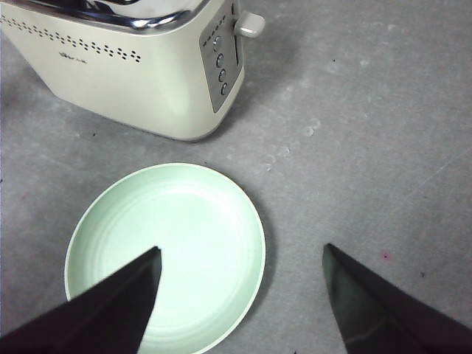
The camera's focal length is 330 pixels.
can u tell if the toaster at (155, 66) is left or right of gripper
Going by the photo, left.

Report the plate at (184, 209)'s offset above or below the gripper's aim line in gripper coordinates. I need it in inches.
Go 4.0 in down.

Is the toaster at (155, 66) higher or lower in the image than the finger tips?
The toaster at (155, 66) is higher in the image.

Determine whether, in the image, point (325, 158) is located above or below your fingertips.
In the image, point (325, 158) is above the fingertips.

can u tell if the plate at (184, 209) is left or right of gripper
Going by the photo, left.

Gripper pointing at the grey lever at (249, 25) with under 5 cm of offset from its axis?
Nope

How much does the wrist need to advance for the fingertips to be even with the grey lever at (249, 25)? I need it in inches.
It's 10.4 in.

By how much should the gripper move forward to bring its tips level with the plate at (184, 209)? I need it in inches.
I'd say 9.3 in.

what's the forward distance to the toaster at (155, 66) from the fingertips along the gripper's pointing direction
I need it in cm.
20.8 cm ahead.

